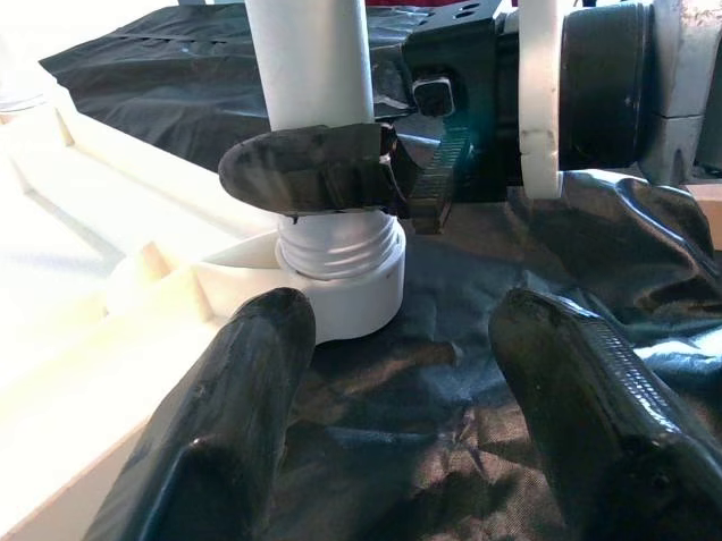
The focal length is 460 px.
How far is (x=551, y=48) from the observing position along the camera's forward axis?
105mm

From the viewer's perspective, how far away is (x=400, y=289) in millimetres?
173

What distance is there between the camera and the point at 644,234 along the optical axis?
0.192 metres

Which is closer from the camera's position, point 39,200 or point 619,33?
point 619,33

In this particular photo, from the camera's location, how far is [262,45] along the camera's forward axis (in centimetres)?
13.1

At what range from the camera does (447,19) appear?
0.124 m

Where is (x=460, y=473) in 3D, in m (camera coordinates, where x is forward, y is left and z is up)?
(0.133, -0.029, -0.059)

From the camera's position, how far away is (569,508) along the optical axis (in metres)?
0.069

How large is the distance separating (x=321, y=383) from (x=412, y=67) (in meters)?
0.107

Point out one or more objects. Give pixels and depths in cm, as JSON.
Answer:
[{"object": "threaded socket", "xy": [345, 281], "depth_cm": 15.4}]

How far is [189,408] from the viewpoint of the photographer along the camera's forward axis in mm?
62

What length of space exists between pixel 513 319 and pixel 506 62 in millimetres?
67

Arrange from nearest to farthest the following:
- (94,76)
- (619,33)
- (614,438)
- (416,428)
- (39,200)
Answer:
(614,438) → (619,33) → (416,428) → (39,200) → (94,76)

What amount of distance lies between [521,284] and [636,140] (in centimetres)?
8.7

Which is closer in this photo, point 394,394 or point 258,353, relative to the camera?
point 258,353

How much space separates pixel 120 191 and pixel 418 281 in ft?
0.581

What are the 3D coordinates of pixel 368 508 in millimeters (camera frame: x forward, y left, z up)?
(129, -2, -67)

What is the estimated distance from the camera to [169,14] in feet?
1.934
